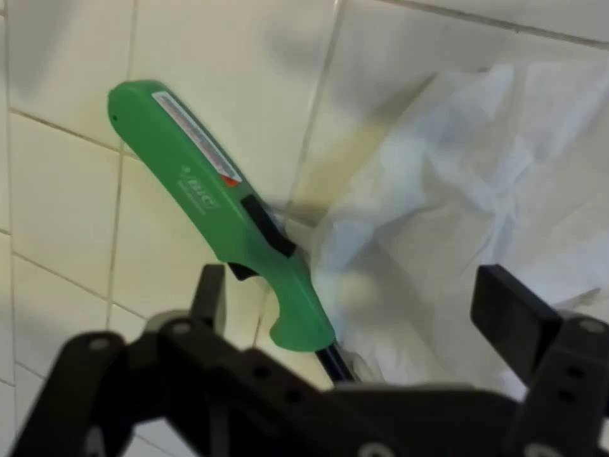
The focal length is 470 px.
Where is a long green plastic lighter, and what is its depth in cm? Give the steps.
Position in the image: (162, 132)
Endpoints: (127, 82), (325, 347)
Size in the image = √((325 - 127)² + (347 - 82)²) = 331 px
True size ≈ 17.2 cm
Distance = focal length · true size / size in the image = 470 · 17.2 / 331 = 24.4 cm
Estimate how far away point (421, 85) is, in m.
0.204
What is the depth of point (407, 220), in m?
0.216
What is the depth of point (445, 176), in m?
0.205
